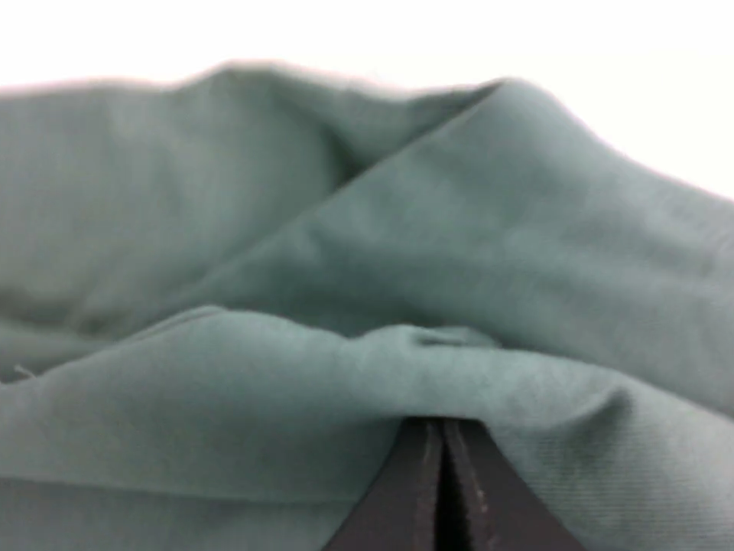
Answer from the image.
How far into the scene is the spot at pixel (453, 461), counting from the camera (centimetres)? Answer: ~9.7 centimeters
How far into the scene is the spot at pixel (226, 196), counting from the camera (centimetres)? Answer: ~16.9 centimeters
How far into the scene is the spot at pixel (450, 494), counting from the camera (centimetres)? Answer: ~9.7 centimeters
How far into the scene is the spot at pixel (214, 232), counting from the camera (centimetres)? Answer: ~16.7 centimeters
